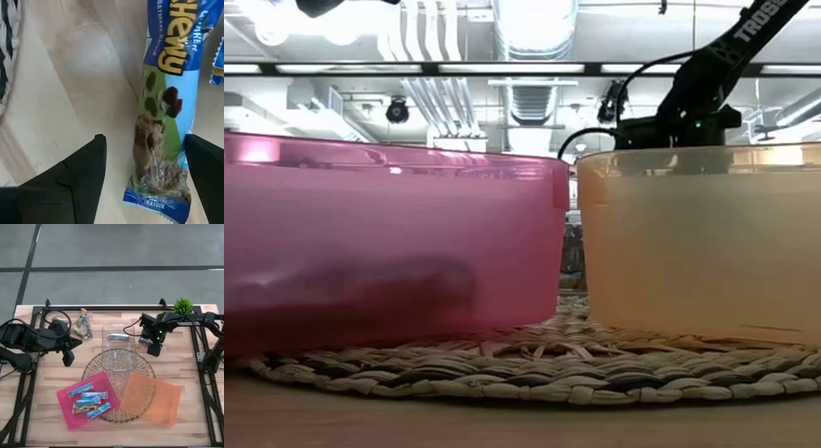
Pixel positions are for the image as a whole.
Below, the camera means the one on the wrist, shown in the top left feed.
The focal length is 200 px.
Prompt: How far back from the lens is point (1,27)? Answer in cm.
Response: Approx. 10.9 cm

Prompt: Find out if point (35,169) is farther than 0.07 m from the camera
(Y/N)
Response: Y

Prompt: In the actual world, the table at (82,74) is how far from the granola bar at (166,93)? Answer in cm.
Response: Approx. 5.0 cm

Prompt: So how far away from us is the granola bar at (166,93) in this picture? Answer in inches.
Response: Approx. 3.4 in

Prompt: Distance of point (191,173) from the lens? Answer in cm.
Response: Approx. 9.6 cm

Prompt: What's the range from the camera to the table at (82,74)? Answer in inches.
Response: Approx. 4.5 in

